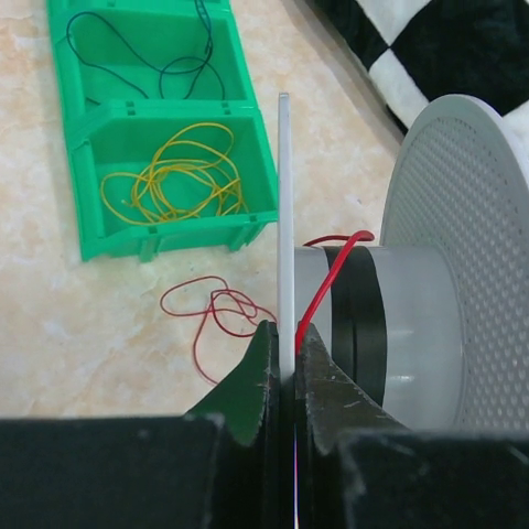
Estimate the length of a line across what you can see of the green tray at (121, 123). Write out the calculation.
Physical span ≈ 18.2 cm
Edges: (65, 136), (258, 109)
Apparent span = √((258 − 65)² + (136 − 109)²) = 195 px
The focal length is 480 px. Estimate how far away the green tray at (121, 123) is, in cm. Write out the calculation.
Distance = focal length × physical span / apparent span = 480 × 18.2 / 195 = 44.8 cm
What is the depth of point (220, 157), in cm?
50.5
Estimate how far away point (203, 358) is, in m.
0.449
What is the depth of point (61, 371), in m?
0.403
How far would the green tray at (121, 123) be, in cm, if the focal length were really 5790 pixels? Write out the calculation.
Distance = focal length × physical span / apparent span = 5790 × 18.2 / 195 = 540.4 cm
